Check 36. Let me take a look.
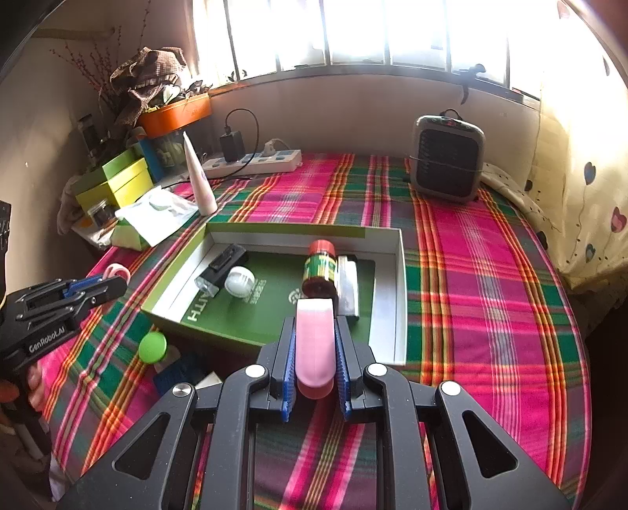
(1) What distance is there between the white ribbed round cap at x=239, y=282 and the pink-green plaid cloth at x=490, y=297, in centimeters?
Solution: The white ribbed round cap at x=239, y=282 and the pink-green plaid cloth at x=490, y=297 sit about 26.1 cm from each other.
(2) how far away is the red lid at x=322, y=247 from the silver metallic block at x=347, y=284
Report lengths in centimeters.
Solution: The distance from the silver metallic block at x=347, y=284 to the red lid at x=322, y=247 is 4.4 cm.
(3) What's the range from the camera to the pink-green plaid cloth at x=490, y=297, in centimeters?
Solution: The camera sees the pink-green plaid cloth at x=490, y=297 at a depth of 20.4 cm.
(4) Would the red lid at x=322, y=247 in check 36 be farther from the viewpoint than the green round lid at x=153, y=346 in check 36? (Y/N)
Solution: Y.
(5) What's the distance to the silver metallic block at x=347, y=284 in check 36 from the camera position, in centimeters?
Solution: In camera coordinates, the silver metallic block at x=347, y=284 in check 36 has a depth of 22.6 cm.
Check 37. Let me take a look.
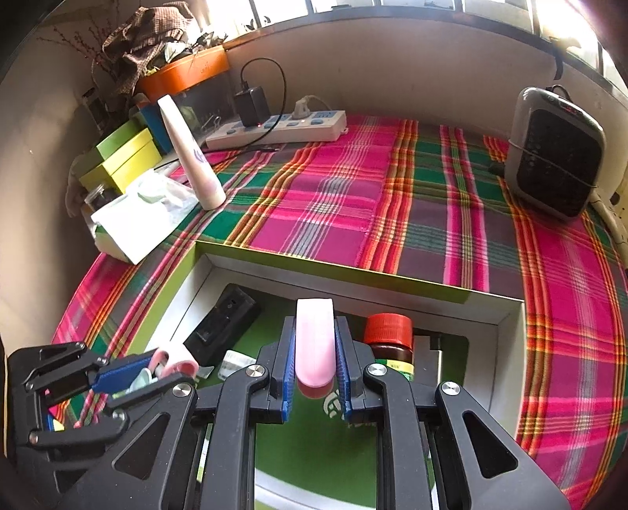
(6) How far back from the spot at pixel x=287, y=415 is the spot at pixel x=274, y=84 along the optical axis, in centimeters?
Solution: Measured from the camera, the spot at pixel x=274, y=84 sits behind the spot at pixel x=287, y=415 by 36.3 cm.
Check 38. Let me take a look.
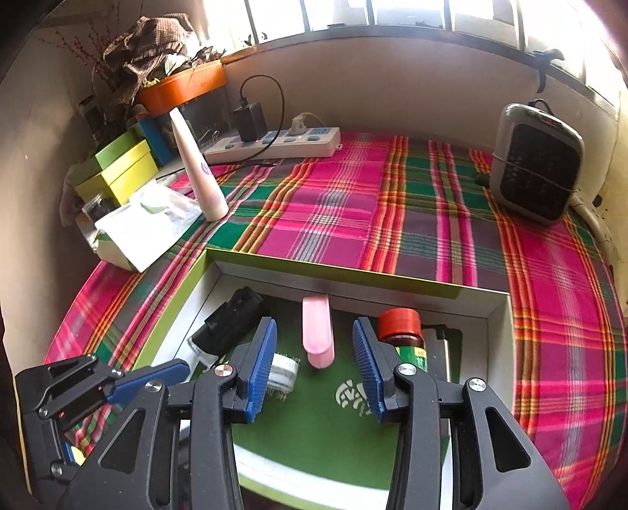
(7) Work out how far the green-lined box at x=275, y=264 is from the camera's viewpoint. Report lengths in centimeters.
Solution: Seen from the camera, the green-lined box at x=275, y=264 lies at a depth of 18.0 cm.
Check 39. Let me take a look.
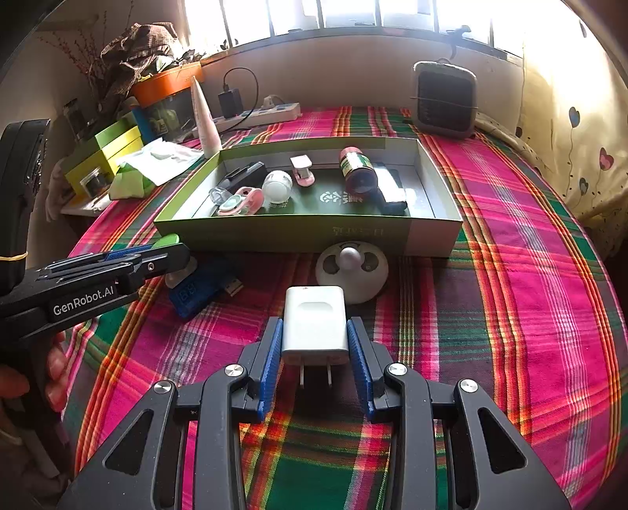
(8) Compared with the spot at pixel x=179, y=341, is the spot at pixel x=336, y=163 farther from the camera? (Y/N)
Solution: Y.
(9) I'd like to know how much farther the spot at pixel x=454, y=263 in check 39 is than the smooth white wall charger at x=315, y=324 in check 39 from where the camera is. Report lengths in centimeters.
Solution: From the viewpoint, the spot at pixel x=454, y=263 in check 39 is farther than the smooth white wall charger at x=315, y=324 in check 39 by approximately 4.0 cm.
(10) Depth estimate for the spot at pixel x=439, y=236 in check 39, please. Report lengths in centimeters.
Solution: The camera's distance to the spot at pixel x=439, y=236 in check 39 comes out to 14.7 cm.
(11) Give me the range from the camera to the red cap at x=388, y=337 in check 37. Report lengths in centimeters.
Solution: Relative to the camera, the red cap at x=388, y=337 in check 37 sits at a depth of 11.5 cm.
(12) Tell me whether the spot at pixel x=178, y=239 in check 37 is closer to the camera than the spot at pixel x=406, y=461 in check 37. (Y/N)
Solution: N.
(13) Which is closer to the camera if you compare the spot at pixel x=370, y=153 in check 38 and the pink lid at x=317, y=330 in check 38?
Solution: Between the pink lid at x=317, y=330 in check 38 and the spot at pixel x=370, y=153 in check 38, the nearer to the camera turns out to be the pink lid at x=317, y=330 in check 38.
